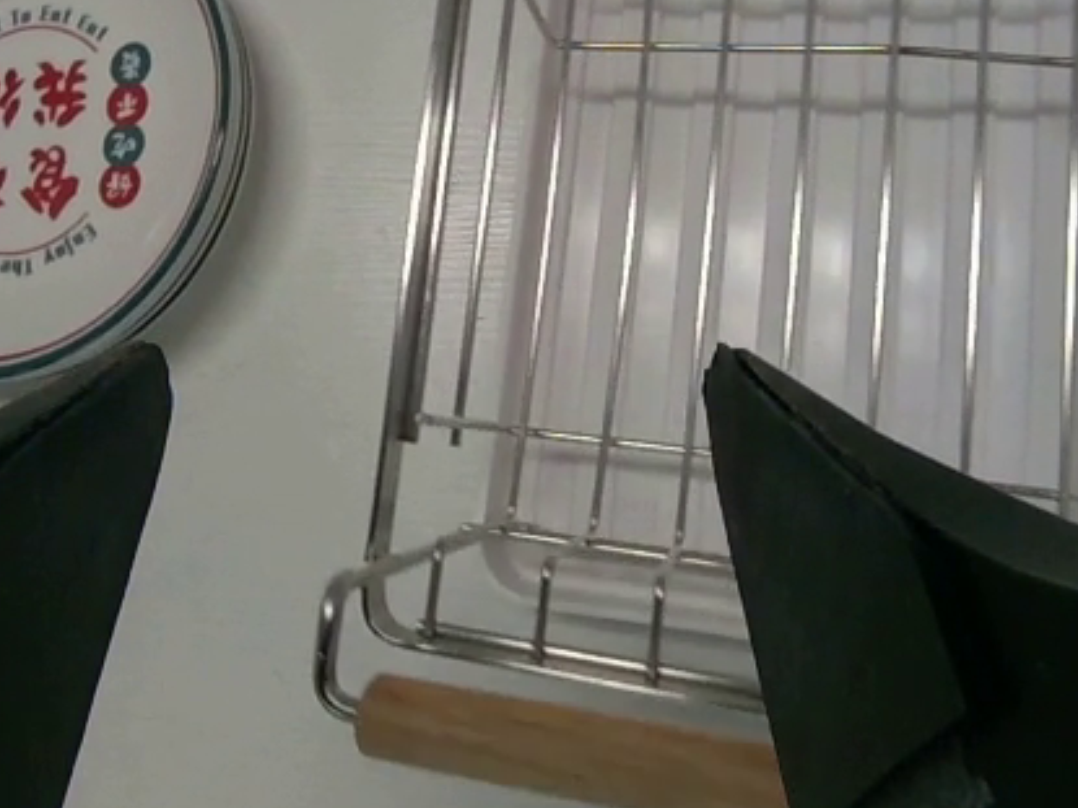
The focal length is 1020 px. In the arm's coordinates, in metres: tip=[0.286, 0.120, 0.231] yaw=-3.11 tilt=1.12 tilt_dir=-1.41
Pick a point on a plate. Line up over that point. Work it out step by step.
Plate: at (19, 128)
Where the gripper would land: (615, 434)
Offset right in the image ~ -0.235 m
Offset up in the image ~ 0.122 m
Image right, in the arm's axes = (cos(yaw), sin(yaw)) = (cos(-3.11), sin(-3.11)) = (-1.000, -0.032)
Image up, in the arm's axes = (-sin(yaw), cos(yaw)) = (0.032, -1.000)
Move = offset right * image right + offset up * image up = -0.235 * (-1.000, -0.032) + 0.122 * (0.032, -1.000) = (0.239, -0.114) m
New position = tip + move = (0.286, 0.120) + (0.239, -0.114) = (0.525, 0.006) m
Distance to move = sqrt(0.239**2 + (-0.114)**2) = 0.265 m
Lined up to begin with (within 0.02 m)? 0.265 >= 0.02, so no
